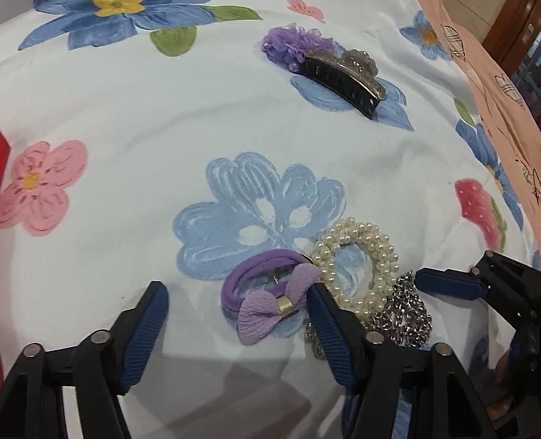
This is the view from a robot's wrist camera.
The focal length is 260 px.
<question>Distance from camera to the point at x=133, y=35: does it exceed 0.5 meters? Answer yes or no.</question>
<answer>No</answer>
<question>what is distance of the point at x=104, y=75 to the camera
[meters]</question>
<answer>I'd say 0.160 meters.</answer>
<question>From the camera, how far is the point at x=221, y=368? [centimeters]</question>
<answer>It's roughly 10.3 centimeters from the lens.</answer>
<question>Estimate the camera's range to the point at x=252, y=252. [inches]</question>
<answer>5.3 inches, roughly.</answer>
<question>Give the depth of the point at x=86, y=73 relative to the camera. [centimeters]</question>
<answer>15.6 centimeters.</answer>
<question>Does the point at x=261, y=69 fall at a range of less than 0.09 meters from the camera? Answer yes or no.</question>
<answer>No</answer>
